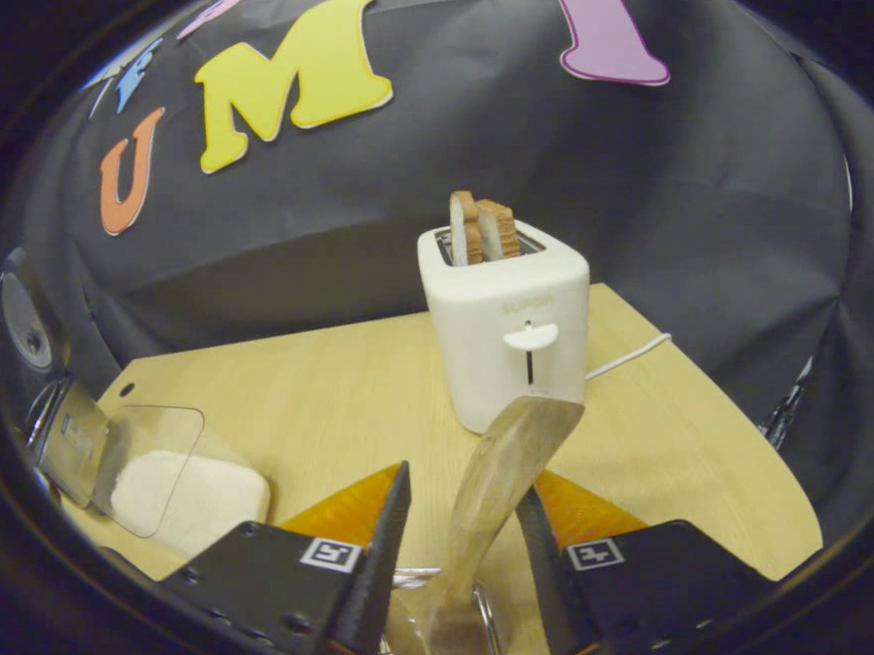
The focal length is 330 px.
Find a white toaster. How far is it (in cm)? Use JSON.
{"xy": [505, 302], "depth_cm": 21.1}
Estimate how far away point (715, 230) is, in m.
0.35
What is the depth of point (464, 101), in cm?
28.5
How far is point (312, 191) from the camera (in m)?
0.37
